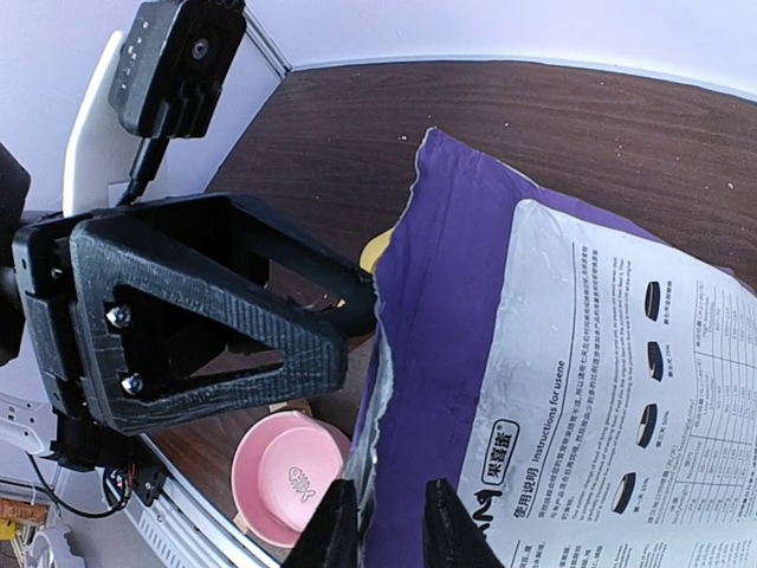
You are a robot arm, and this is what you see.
Along the gripper's pointing direction, the purple puppy food bag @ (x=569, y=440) lies ahead of the fingertips by 3.0 cm.
To grasp the purple puppy food bag, the jaws have to slide right.
